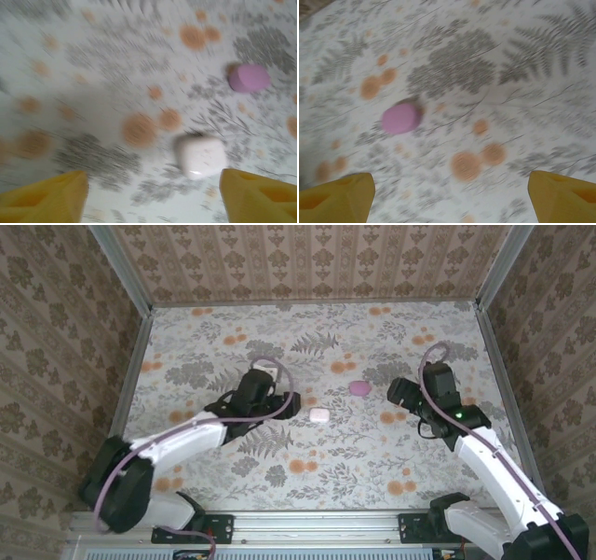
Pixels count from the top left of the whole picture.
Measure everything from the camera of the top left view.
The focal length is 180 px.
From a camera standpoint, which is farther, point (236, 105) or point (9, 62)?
point (236, 105)

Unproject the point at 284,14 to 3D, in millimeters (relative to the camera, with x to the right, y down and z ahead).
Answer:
(288, -208, 384)

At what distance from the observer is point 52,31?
0.212 m

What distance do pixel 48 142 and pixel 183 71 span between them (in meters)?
0.187

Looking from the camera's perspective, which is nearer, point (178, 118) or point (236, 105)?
point (178, 118)

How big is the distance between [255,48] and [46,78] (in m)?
0.333

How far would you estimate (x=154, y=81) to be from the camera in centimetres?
23.4

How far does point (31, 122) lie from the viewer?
6.93 inches

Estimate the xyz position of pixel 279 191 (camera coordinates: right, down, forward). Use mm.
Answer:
(51, 31, 70)

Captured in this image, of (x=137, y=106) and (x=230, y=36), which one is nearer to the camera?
(x=137, y=106)

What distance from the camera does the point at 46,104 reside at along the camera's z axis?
18.5 centimetres

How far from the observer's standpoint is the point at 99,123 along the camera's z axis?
19.6 centimetres

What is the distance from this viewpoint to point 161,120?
0.220 m

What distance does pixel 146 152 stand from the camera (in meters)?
0.202

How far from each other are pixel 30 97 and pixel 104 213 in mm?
137

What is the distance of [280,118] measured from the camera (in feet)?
0.929

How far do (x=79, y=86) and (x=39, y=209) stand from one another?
0.161 meters

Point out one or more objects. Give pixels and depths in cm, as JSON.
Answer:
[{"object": "white case", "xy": [200, 155], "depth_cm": 20.1}]
